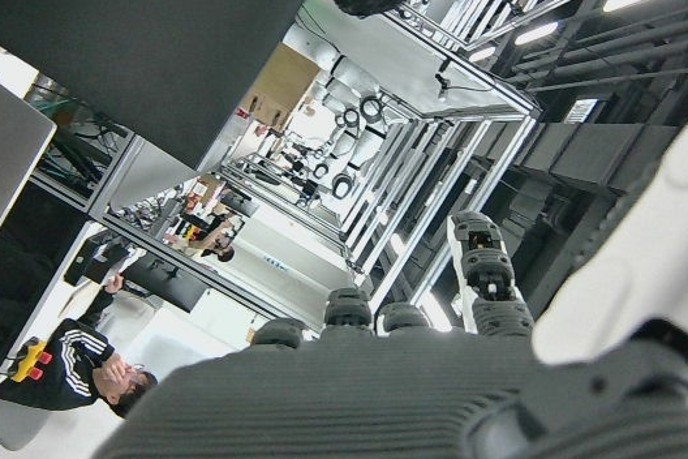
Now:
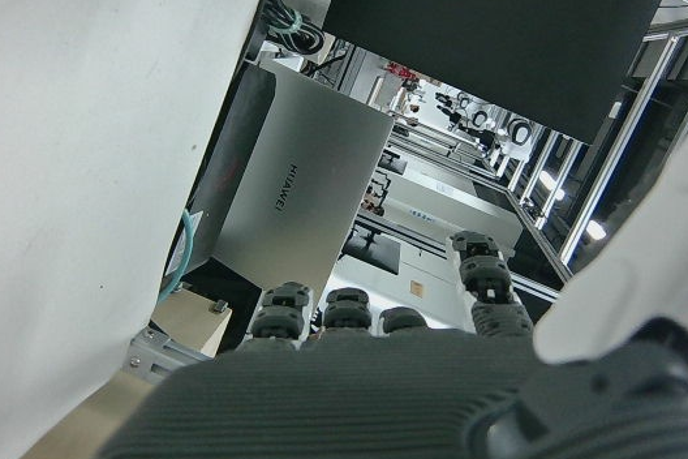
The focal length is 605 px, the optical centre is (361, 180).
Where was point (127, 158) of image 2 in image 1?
out of view
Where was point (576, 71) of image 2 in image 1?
[187, 96]
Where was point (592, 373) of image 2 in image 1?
on the gripper
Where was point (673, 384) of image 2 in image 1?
on the gripper
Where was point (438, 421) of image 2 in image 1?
on the gripper
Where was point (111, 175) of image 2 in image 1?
out of view
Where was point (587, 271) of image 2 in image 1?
on the gripper
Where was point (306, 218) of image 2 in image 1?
out of view
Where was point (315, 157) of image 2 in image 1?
out of view
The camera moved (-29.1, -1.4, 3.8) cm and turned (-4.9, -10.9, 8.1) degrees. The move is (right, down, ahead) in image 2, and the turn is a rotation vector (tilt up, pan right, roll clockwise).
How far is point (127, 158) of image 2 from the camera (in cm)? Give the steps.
In image 1: out of view, so can't triangulate
Depth by eye ≈ 36.8 cm
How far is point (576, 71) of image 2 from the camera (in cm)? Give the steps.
In image 1: (187, 96)
Lens distortion: small
With the camera's turn undone = (187, 96) rotated by (4.9, 10.9, -8.1) degrees = (291, 64)
Shift in x = 291 − 576 = -285 px
Pixels from centre = 291 − 361 = -70 px
Depth = (focal length × move right − pixels from centre × move ahead) ÷ shift = (605 × (-29.1) − (-70) × 3.8) ÷ (-285) = (-17605.5 − (-266)) ÷ (-285) = -17339.5 ÷ (-285) = 60.8 cm
